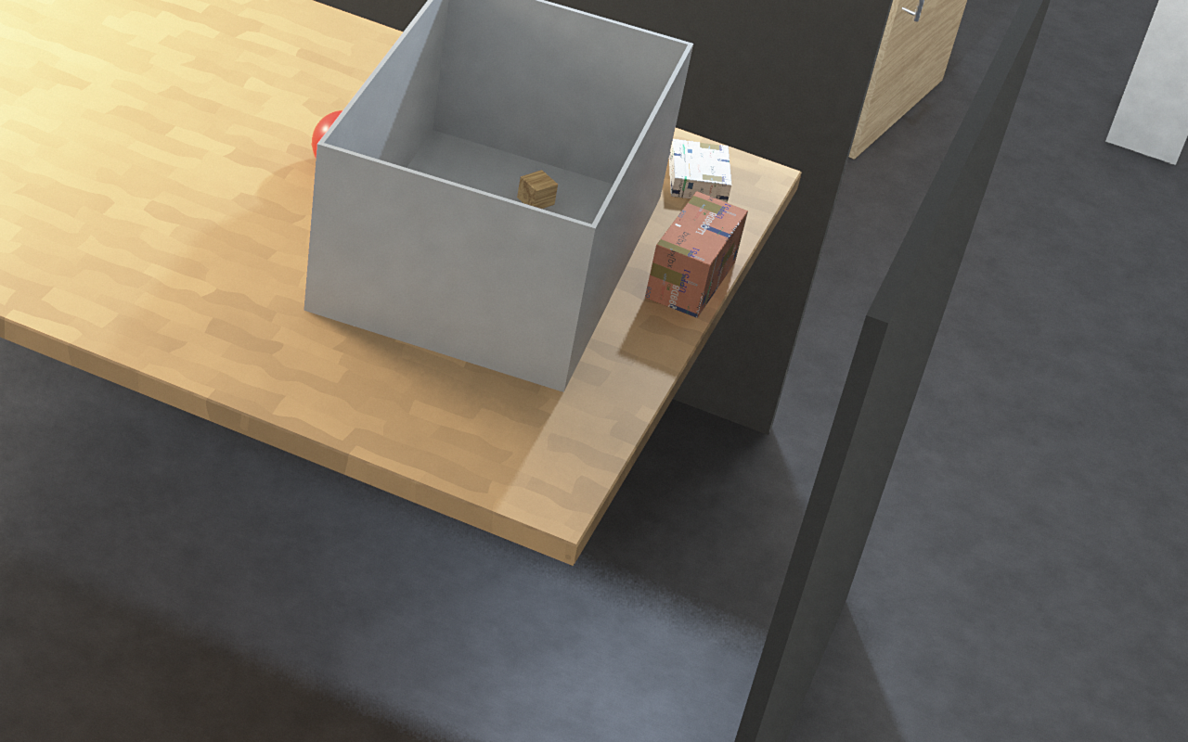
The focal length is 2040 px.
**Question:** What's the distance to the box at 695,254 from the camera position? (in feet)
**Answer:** 7.5 ft or so.

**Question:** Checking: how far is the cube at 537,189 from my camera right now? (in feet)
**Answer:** Close to 7.9 ft.

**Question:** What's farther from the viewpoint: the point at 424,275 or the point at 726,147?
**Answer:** I think the point at 726,147.

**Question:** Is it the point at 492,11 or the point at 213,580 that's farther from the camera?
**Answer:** The point at 213,580, by depth.

